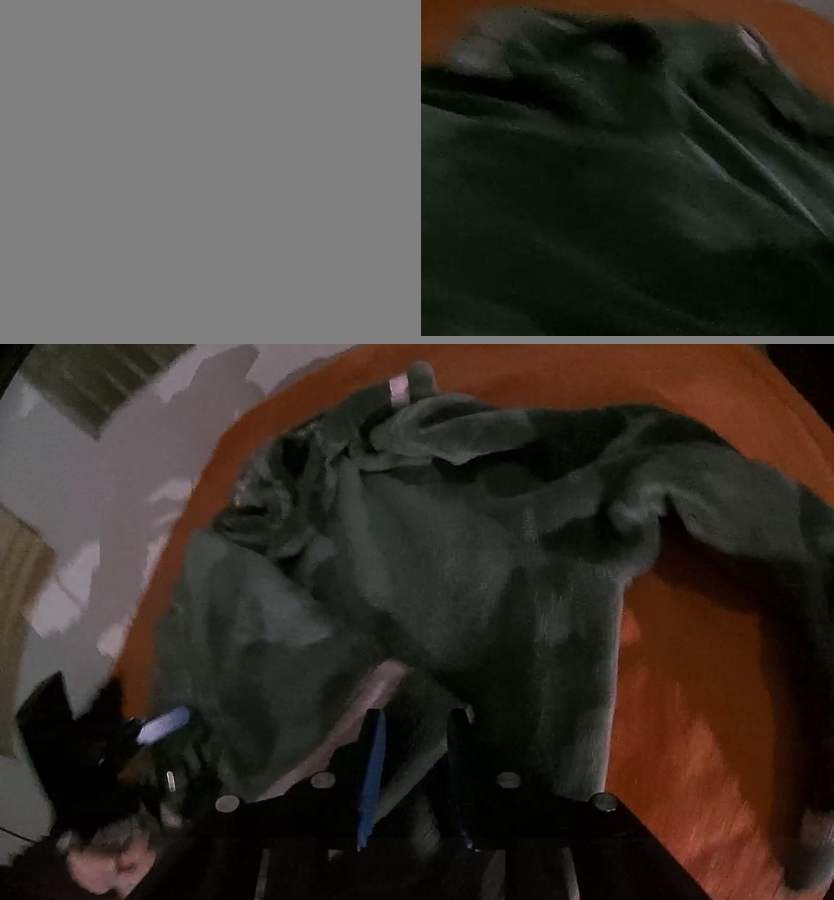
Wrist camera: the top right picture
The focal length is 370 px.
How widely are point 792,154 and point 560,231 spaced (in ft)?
0.655

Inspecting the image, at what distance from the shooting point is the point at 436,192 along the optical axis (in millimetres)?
206

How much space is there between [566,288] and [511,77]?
18.6 cm

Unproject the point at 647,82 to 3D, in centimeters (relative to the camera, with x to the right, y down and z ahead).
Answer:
(1.7, -7.4, 31.6)

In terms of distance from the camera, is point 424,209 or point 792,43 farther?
point 792,43

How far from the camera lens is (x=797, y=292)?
18.2 cm

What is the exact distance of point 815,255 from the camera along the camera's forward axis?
20.3 centimetres

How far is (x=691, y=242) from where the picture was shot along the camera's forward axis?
195mm

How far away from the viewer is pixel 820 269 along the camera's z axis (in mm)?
195

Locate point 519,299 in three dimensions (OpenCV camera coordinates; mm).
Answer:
(-52, 60, 164)

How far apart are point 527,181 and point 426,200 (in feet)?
0.208

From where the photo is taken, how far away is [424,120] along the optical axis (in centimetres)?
24.9

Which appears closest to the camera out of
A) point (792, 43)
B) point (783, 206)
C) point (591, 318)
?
point (591, 318)

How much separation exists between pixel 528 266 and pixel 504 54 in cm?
19.6

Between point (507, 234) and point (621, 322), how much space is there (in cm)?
7.8

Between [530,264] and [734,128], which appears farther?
[734,128]

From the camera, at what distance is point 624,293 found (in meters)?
0.169

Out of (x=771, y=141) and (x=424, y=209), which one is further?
(x=771, y=141)

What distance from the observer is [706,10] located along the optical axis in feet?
2.021

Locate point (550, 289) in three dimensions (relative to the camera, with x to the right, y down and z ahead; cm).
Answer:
(-3.7, 5.7, 16.9)

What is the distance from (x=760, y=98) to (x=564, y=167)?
0.202 meters

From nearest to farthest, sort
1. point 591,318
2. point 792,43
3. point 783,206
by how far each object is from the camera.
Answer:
1. point 591,318
2. point 783,206
3. point 792,43

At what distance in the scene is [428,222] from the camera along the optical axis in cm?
18.9
